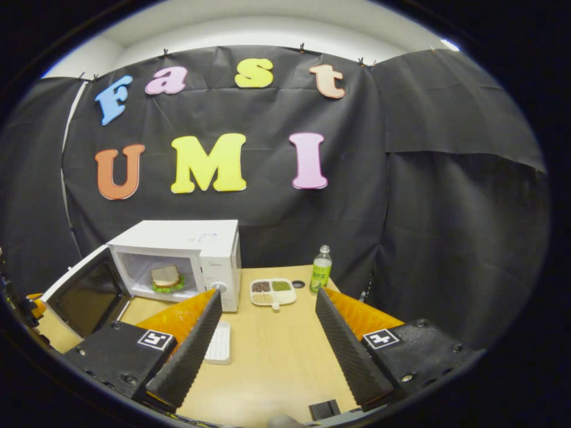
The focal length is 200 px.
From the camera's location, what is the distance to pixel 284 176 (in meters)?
0.848

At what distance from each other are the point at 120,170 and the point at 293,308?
105.5 centimetres

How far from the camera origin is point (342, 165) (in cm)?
87.2

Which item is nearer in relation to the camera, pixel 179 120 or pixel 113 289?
pixel 113 289

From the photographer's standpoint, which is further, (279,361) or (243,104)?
(243,104)

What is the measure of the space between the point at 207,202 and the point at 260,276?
447 millimetres

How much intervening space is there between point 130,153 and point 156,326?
100.9cm

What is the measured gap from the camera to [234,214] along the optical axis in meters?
0.852

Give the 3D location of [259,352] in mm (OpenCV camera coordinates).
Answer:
(-51, 389, 350)

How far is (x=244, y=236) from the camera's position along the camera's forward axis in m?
0.881

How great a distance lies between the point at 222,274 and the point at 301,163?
63.9cm

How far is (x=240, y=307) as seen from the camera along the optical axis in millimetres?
531

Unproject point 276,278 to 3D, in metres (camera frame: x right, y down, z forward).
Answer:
(-0.032, 0.289, 0.716)

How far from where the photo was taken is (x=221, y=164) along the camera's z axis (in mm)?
804

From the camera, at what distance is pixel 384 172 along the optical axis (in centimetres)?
87.9

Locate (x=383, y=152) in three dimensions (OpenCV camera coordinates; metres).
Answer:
(0.519, -0.361, 0.857)

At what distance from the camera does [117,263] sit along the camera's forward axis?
40.4 centimetres

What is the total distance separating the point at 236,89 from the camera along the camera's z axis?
2.353 feet

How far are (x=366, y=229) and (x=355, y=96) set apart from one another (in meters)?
0.818

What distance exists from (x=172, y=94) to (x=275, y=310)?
1.154 metres

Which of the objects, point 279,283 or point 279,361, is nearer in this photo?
point 279,361
